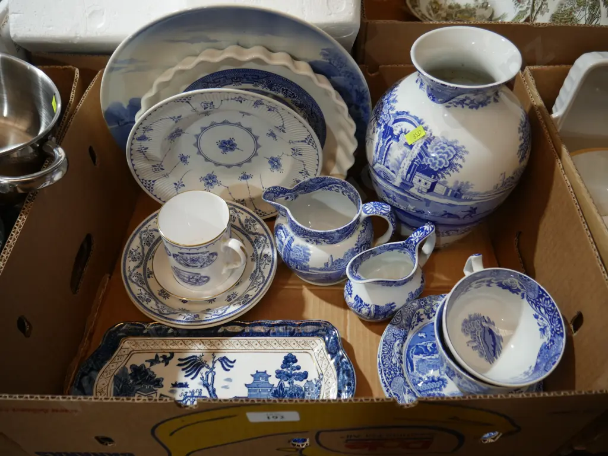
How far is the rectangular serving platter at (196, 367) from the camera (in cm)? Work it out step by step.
Edge pixels: (75, 374), (355, 371)
True size: about 29.7 cm
Size in the image = sqrt((355 - 75)^2 + (374 - 371)^2) = 280 px
Focal length: about 490 px
Depth = focal length * true size / size in the image = 490 * 29.7 / 280 = 52.0 cm
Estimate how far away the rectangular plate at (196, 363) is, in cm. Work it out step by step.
Edge pixels: (76, 371), (354, 367)
True size: about 29.4 cm
Size in the image = sqrt((354 - 76)^2 + (371 - 367)^2) = 278 px
Depth = focal length * true size / size in the image = 490 * 29.4 / 278 = 51.8 cm
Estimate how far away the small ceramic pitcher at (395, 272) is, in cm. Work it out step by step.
Edge pixels: (344, 287), (434, 246)
True size: about 11.7 cm
Size in the image = sqrt((434 - 344)^2 + (287 - 246)^2) = 99 px
Depth = focal length * true size / size in the image = 490 * 11.7 / 99 = 57.9 cm
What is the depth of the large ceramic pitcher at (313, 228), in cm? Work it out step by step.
Edge pixels: (273, 227), (395, 227)
True size: about 14.6 cm
Size in the image = 395 - 273 = 122 px
Depth = focal length * true size / size in the image = 490 * 14.6 / 122 = 58.6 cm
